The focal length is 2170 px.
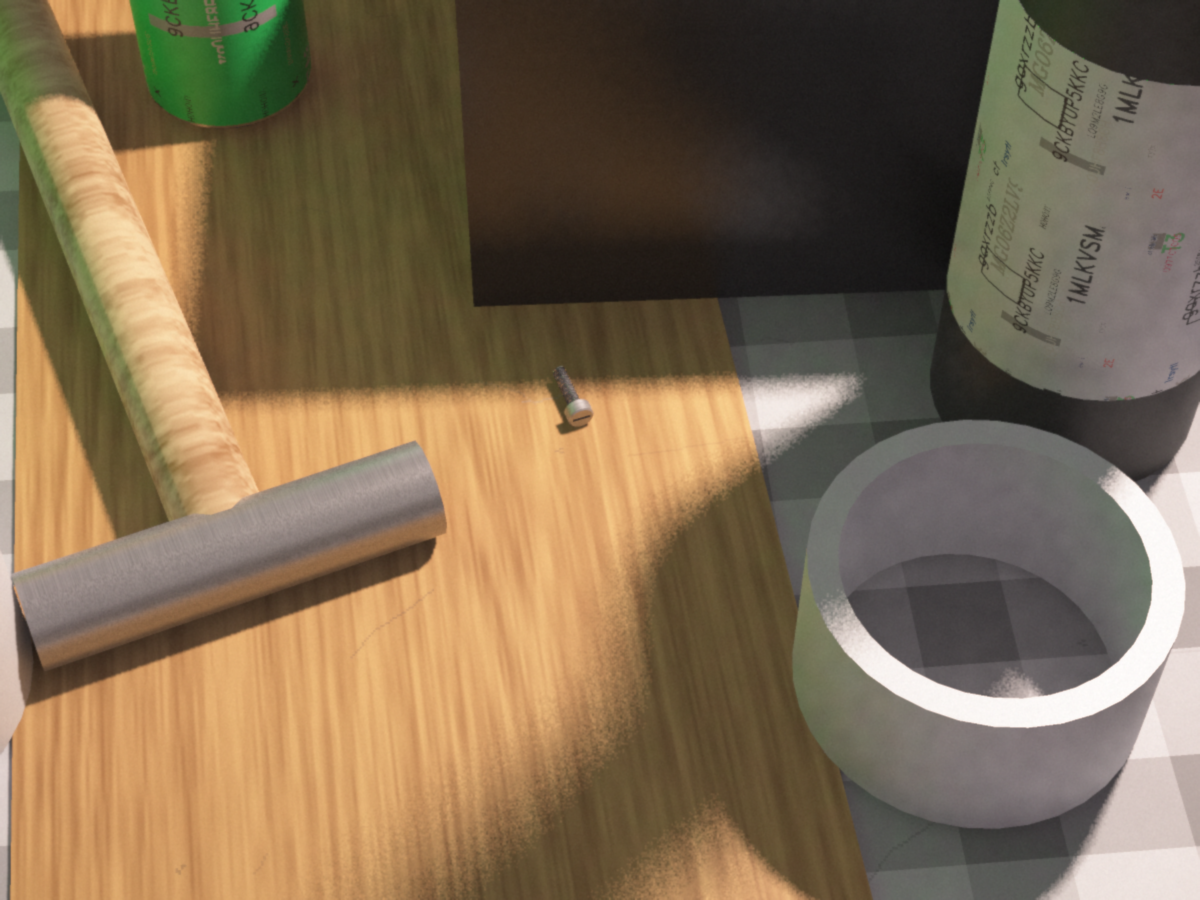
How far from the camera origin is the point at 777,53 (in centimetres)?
57.3

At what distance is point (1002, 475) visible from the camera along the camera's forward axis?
0.560m

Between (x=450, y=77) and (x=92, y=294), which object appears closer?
(x=92, y=294)

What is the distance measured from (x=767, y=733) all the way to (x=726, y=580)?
1.90 inches

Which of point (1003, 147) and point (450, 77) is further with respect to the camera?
point (450, 77)

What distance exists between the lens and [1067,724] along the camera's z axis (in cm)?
50.1

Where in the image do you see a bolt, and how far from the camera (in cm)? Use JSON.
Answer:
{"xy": [576, 405], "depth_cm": 61.0}

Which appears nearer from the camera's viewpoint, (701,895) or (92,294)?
(701,895)

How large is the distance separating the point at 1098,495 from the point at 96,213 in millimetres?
296

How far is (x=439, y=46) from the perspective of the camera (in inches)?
28.17

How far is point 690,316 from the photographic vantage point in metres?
0.642

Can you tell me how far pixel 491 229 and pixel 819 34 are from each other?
0.112 meters

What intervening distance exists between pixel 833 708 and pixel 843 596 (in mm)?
30

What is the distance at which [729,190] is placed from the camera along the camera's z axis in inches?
24.07

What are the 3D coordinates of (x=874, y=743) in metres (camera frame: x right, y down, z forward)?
(0.066, 0.071, 0.525)

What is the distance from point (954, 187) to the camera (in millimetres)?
615

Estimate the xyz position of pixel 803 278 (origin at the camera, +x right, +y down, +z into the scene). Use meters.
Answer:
(0.060, -0.051, 0.642)

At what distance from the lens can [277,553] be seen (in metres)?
0.561
